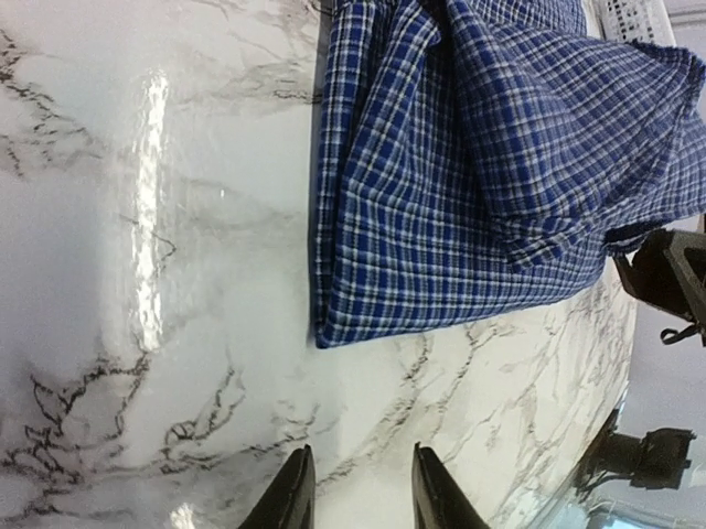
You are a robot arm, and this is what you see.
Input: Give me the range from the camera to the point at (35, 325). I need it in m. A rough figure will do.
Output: about 0.06 m
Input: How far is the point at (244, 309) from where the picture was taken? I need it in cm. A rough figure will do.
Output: about 9 cm
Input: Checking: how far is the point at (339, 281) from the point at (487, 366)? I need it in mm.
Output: about 113 mm
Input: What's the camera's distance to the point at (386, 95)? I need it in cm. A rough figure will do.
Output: about 9 cm
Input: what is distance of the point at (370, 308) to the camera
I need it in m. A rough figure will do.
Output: about 0.11 m
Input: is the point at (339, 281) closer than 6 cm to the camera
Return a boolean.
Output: false
